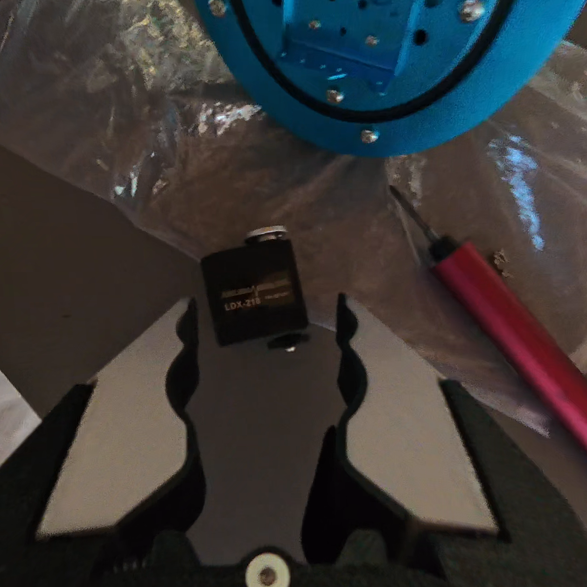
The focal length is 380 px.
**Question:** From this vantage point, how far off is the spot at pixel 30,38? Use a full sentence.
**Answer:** Measured from the camera, the spot at pixel 30,38 is 18.4 centimeters away.

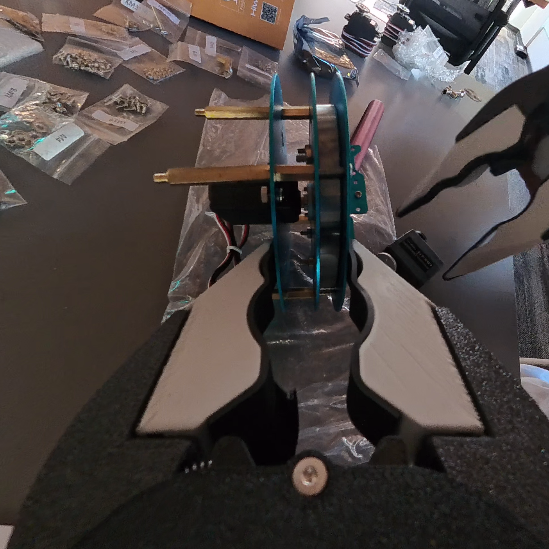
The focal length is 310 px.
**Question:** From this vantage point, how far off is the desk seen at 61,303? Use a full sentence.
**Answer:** Measured from the camera, the desk seen at 61,303 is 17.7 centimeters away.

